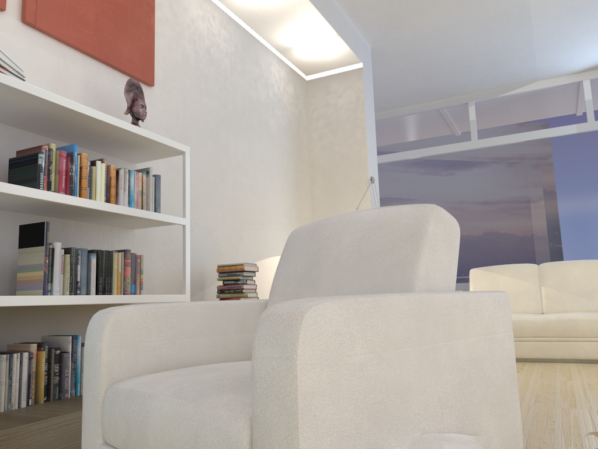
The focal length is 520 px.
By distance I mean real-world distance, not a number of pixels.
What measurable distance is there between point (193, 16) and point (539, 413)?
12.3 ft

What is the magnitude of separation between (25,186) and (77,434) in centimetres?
111

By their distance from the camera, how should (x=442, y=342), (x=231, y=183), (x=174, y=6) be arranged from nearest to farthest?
1. (x=442, y=342)
2. (x=174, y=6)
3. (x=231, y=183)

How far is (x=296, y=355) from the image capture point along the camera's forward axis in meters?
0.87

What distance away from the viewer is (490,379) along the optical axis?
4.27 ft

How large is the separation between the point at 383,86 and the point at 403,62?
0.75 metres

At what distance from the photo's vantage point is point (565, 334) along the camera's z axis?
13.8 ft

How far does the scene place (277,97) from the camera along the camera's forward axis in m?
5.47

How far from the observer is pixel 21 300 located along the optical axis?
85.0 inches

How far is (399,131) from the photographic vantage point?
923cm

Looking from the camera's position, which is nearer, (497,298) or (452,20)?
(497,298)

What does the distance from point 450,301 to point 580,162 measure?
6.97 metres

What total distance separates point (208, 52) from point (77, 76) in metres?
1.50

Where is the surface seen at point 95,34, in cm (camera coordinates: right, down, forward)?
(-127, -118, 322)

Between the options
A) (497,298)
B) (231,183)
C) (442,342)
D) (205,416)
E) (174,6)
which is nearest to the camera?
(205,416)

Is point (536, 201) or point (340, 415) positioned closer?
point (340, 415)

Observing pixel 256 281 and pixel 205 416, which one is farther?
pixel 256 281

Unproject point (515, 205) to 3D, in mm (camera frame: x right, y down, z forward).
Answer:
(5656, -496, 13538)

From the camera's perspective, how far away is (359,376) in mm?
961

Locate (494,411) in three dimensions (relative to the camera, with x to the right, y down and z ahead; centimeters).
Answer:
(49, 47, 129)

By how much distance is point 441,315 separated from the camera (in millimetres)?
1178

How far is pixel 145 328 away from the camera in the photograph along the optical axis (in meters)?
1.51

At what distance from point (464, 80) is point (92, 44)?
18.4 ft
